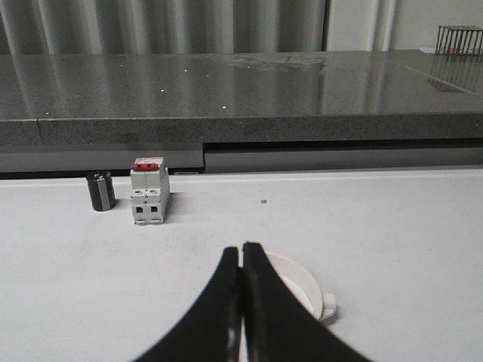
### In a selfie-style mirrored version of this photo, is the breaker on the left side?
[A] yes
[B] no
B

### If one arm comes in from the left edge of the photo and another from the right, which arm is nearer to the dark cylinder at column 99, row 180, left or right?
[A] left
[B] right
A

### Which side edge of the image is the breaker close to, left or right?
[A] left
[B] right
A

